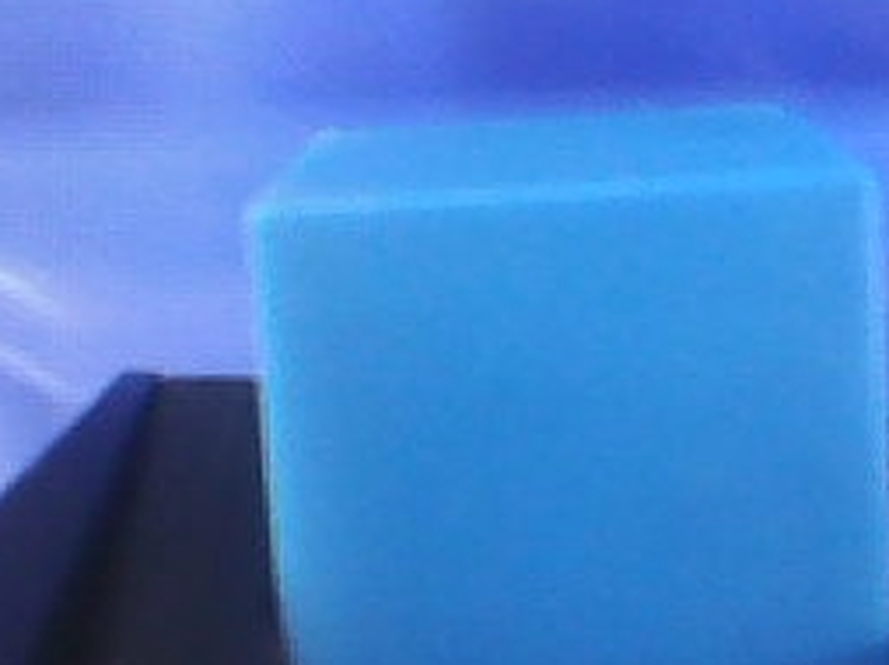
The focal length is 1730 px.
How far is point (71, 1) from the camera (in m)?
0.407
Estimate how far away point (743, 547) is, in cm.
9.7
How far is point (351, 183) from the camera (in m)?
0.095
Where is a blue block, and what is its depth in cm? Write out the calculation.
Position in the image: (572, 351)
Edges: (271, 470), (886, 425)
Span in pixels = √((886 − 271)² + (470 − 425)²) = 617 px
True span ≈ 3.4 cm
Depth = focal length × true span ÷ span in pixels = 1730 × 3.4 ÷ 617 = 9.5 cm
